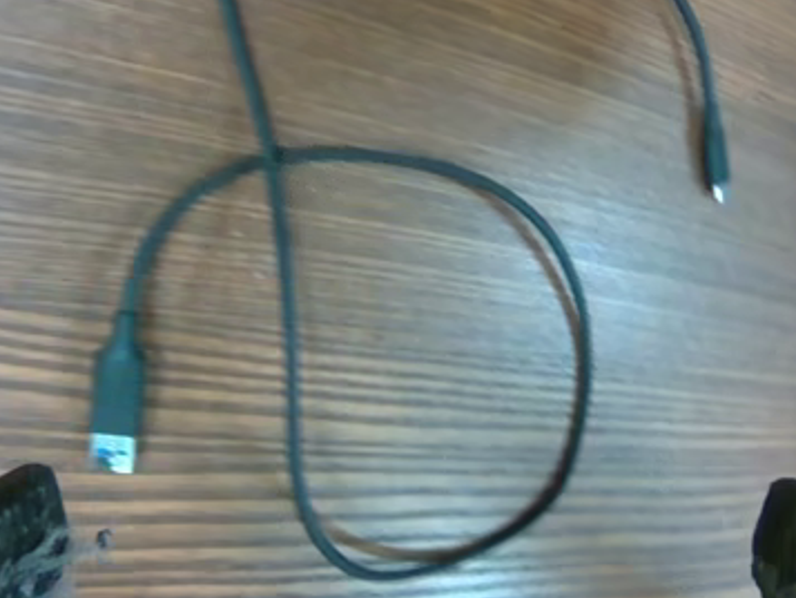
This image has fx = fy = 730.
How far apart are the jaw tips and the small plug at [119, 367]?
My estimate: 0.144 m.
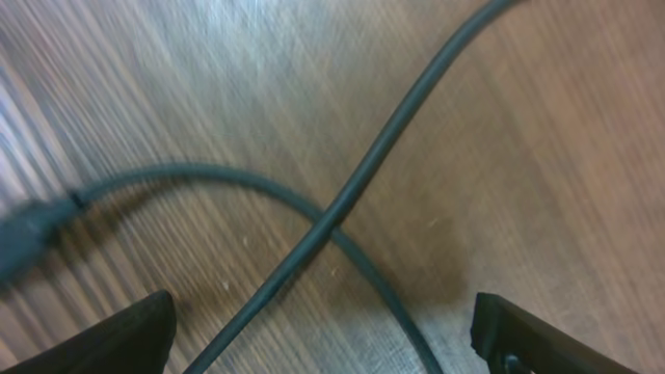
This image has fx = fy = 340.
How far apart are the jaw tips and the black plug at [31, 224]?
My estimate: 0.087 m.
